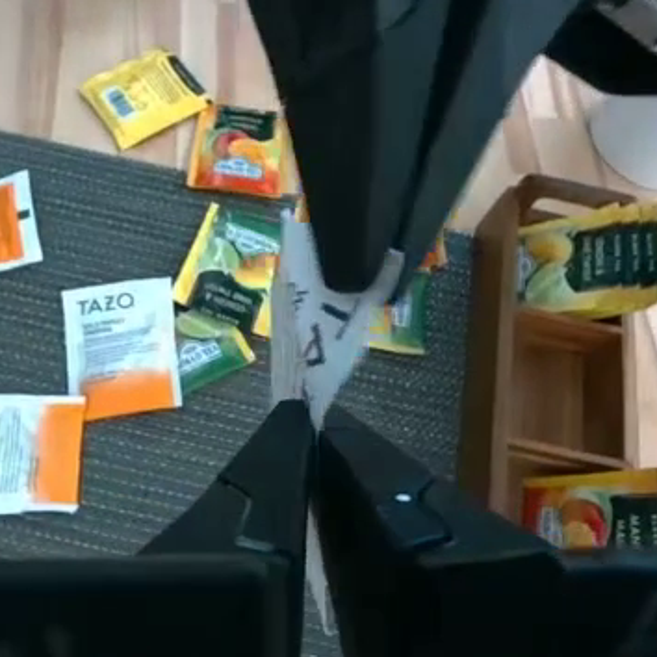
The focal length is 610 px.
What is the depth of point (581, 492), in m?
0.303
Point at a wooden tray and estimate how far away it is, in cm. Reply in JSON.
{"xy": [548, 383], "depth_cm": 36.6}
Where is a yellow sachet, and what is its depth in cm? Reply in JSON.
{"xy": [147, 93], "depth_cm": 42.8}
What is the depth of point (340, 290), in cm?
9.6
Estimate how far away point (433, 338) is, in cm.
38.0
